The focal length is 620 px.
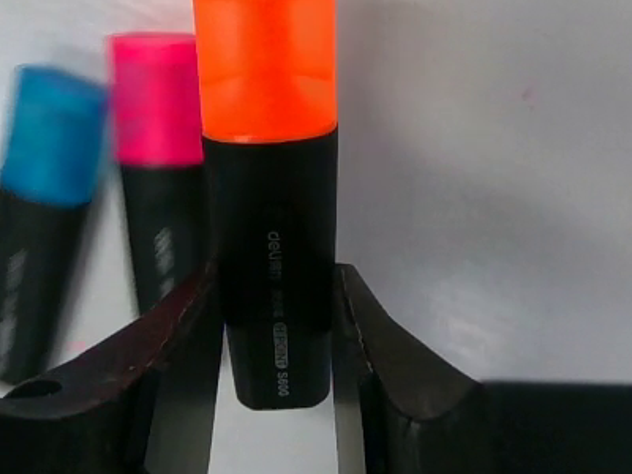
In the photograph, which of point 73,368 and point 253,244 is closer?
point 73,368

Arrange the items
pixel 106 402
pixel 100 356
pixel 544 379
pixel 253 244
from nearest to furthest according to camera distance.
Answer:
pixel 106 402
pixel 100 356
pixel 253 244
pixel 544 379

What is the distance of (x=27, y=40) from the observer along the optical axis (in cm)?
16.5

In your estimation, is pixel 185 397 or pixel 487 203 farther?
pixel 487 203

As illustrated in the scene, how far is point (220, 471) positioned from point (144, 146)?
0.123m

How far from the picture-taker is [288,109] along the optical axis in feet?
0.382

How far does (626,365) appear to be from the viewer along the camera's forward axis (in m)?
0.196

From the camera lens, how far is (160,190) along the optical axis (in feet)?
0.539

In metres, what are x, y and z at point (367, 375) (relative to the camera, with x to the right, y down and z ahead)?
(0.007, 0.018, 0.085)

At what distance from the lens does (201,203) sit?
16.9 cm

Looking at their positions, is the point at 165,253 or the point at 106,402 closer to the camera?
the point at 106,402

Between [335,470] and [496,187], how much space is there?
11.2 centimetres

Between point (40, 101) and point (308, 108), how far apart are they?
0.082 metres

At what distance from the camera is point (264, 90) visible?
11.4 cm

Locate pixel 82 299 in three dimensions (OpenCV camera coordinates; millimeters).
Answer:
(-74, 20, 196)

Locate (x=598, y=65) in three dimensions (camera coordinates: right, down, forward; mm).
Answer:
(74, -45, 161)

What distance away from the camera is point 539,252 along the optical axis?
18.2cm

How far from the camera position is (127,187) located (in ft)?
0.546

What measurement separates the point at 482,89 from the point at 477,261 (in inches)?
2.00

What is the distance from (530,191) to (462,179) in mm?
19

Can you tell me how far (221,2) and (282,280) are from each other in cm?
5.8

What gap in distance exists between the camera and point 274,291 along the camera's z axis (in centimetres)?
13.4

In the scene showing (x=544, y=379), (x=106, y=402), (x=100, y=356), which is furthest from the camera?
(x=544, y=379)
